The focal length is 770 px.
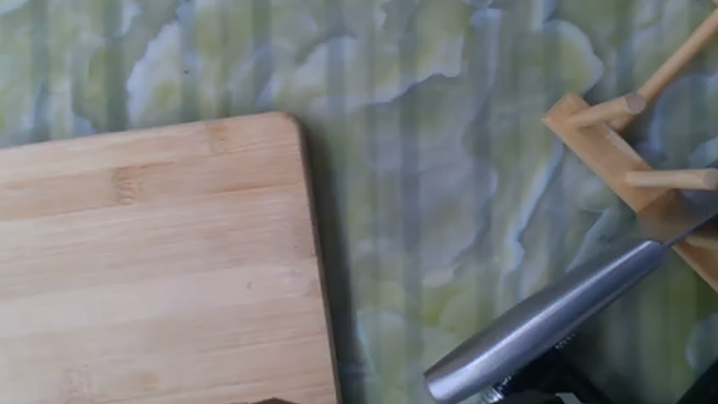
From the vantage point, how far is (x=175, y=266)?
0.42 meters

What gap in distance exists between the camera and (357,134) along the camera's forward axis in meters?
0.43

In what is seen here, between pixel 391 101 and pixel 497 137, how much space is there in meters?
0.06

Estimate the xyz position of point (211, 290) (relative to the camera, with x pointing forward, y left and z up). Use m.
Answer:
(0.418, 0.078, -0.047)

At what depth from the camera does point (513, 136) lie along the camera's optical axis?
422 mm

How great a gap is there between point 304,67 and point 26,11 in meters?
0.15

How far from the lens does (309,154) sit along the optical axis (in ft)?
1.40

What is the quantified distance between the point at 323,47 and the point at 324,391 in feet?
0.61

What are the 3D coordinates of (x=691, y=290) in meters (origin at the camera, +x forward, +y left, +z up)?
(0.418, -0.183, -0.049)

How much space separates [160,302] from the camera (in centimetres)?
42.0

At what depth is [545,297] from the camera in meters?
0.33

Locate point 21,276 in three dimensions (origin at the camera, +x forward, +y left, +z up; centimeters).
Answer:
(42.3, 17.6, -3.9)

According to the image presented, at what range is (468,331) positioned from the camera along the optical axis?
1.396 ft

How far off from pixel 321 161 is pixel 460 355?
0.14m

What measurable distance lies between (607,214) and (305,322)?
17.5 cm

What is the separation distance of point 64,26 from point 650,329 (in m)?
0.36

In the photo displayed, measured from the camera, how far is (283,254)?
1.364 ft

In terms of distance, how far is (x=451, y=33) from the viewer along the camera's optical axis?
0.42 metres
